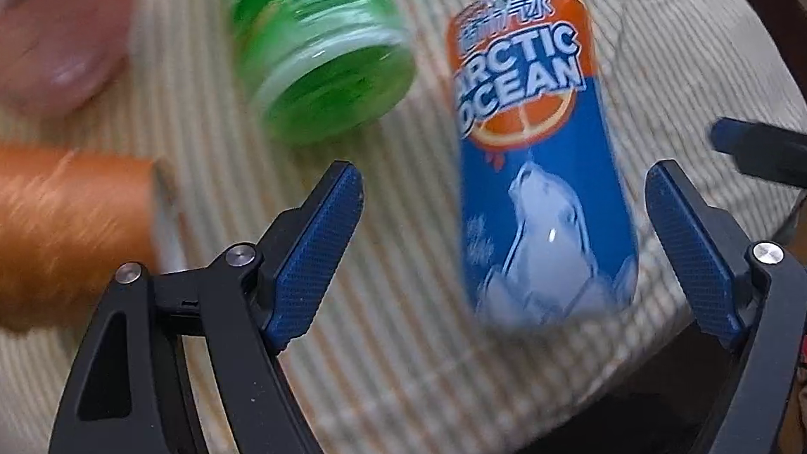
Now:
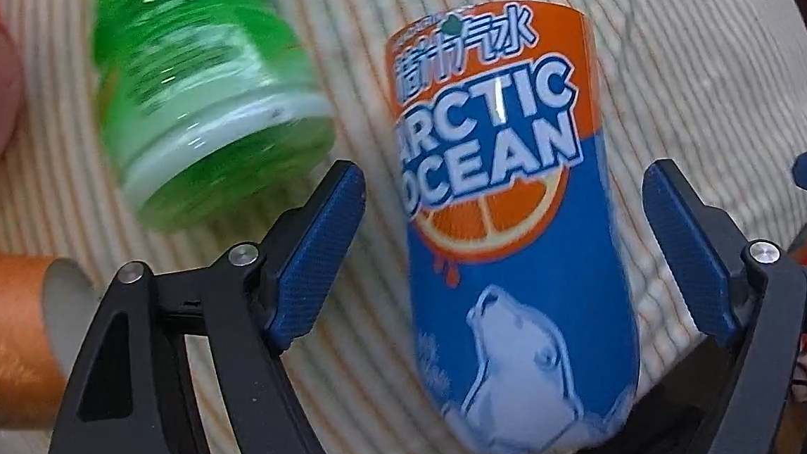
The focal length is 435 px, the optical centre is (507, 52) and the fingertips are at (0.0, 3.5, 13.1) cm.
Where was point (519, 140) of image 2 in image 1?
[544, 69]
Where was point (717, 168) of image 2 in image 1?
[700, 156]
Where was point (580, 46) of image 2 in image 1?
[581, 19]
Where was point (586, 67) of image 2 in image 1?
[585, 33]
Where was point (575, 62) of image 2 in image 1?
[578, 29]
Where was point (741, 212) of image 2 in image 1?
[724, 194]
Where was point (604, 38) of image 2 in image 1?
[601, 48]
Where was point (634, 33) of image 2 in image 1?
[625, 47]
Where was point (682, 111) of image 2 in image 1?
[667, 108]
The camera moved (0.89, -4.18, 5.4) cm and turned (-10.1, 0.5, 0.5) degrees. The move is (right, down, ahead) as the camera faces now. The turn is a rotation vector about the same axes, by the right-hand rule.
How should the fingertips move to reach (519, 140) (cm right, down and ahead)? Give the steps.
In image 1: (544, 69)
Lens distortion: small
Without the rotation = (544, 69) rotated by (10.1, -0.5, -0.5) degrees = (540, -8)
Shift in y = -8 - 140 = -148 px
Pixels from centre = -8 - 52 = -60 px
Depth = (focal length * move down - pixels from centre * move ahead) / shift = (435 * (-4.18) - (-60) * 5.4) / (-148) = (-1818.3 - (-324)) / (-148) = -1494.3 / (-148) = 10.1 cm
Right of the camera = (x - centre x) * depth / focal length = (519 - 507) * 10.1 / 435 = 0.3 cm
Down from the camera = (y - centre y) * depth / focal length = (140 - 52) * 10.1 / 435 = 2.0 cm
From the fingertips = (right, down, depth) - fingertips = (0.3, 2.0, 10.1) - (0.0, 3.5, 13.1) = (0.3, -1.5, -3.0) cm
Between the fingers? no
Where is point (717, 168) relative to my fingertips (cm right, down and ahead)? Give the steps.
In image 1: (700, 156)
Lens distortion: significant, but it mostly cancels in the depth
Without the rotation = (700, 156) rotated by (10.1, -0.5, -0.5) degrees = (691, 76)
Shift in y = 76 - 168 = -92 px
Pixels from centre = 76 - 52 = 24 px
Depth = (focal length * move down - pixels from centre * move ahead) / shift = (435 * (-4.18) - 24 * 5.4) / (-92) = (-1818.3 - 129.6) / (-92) = -1947.9 / (-92) = 21.2 cm
Right of the camera: about 11.5 cm
Down from the camera: about 6.4 cm
From the fingertips = (right, down, depth) - fingertips = (11.5, 6.4, 21.2) - (0.0, 3.5, 13.1) = (11.5, 2.9, 8.1) cm
Between the fingers? no
